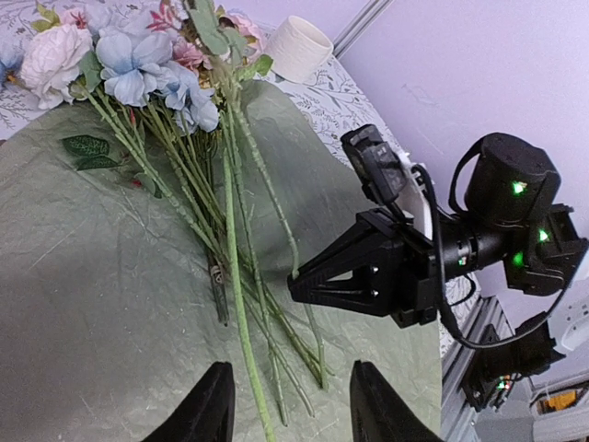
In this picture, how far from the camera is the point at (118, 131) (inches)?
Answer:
8.7in
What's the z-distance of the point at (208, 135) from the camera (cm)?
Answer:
28.8cm
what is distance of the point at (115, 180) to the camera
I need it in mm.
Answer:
236mm
